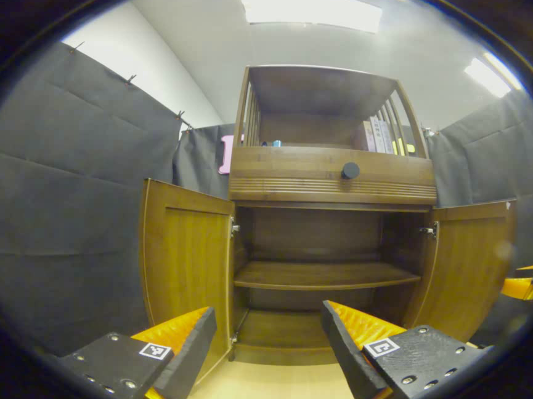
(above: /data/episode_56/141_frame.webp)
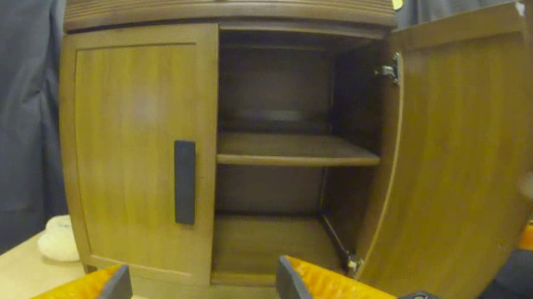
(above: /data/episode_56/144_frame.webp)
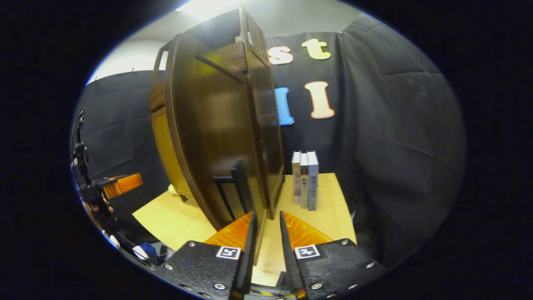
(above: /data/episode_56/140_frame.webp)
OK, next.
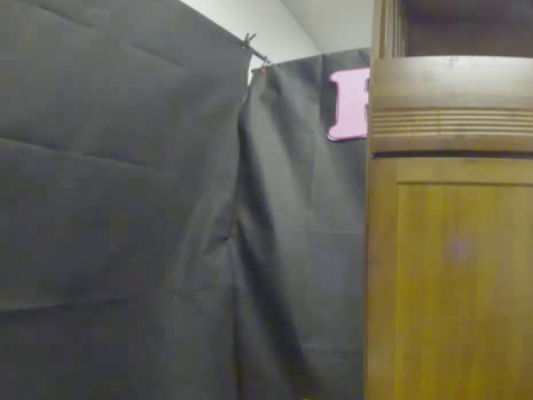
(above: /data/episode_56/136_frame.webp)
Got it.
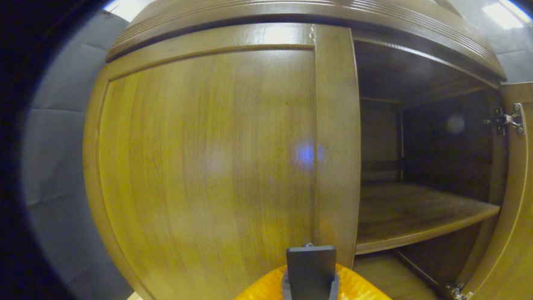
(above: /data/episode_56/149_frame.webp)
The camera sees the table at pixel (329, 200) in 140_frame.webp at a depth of 0.54 meters.
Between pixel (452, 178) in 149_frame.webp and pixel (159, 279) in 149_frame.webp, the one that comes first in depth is pixel (159, 279) in 149_frame.webp.
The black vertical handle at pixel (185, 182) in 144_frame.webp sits 0.39 meters from the camera.
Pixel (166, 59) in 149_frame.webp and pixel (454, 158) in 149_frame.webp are 0.47 meters apart.
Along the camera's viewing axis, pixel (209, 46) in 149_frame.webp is 0.12 meters out.
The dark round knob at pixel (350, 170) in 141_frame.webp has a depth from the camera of 0.15 meters.
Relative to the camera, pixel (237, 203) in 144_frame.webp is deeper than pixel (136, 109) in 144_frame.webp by 0.42 meters.
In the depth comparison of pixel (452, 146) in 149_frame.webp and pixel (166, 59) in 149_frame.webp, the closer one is pixel (166, 59) in 149_frame.webp.
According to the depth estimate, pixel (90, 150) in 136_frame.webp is 0.83 meters from the camera.
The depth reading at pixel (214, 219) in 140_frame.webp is 0.14 meters.
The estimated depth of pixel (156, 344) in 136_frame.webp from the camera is 0.87 meters.
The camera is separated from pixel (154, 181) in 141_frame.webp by 0.07 meters.
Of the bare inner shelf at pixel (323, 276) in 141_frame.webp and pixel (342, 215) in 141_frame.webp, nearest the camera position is the bare inner shelf at pixel (323, 276) in 141_frame.webp.
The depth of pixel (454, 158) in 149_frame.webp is 0.24 meters.
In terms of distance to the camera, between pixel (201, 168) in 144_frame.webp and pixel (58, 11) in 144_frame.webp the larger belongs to pixel (58, 11) in 144_frame.webp.
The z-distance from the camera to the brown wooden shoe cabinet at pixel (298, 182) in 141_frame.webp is 0.16 meters.
